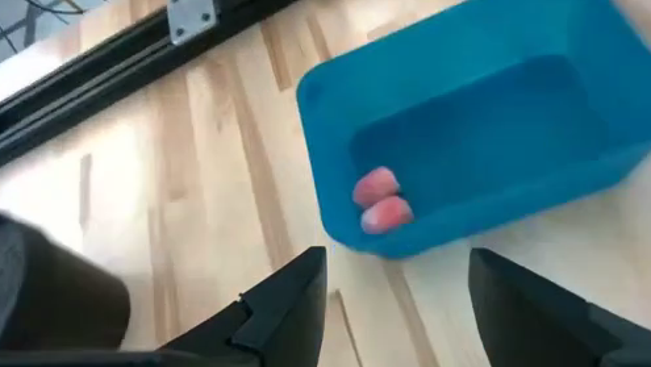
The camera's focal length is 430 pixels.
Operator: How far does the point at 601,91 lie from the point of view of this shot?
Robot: About 254 millimetres.
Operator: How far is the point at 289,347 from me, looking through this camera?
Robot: About 72 millimetres.
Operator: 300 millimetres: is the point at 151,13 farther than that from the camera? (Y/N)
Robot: Y.
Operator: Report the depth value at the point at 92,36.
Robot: About 531 millimetres.
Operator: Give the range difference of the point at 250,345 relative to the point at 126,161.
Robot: About -358 millimetres.
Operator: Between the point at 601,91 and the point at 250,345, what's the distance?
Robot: About 279 millimetres.
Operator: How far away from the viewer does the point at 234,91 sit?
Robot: About 399 millimetres.
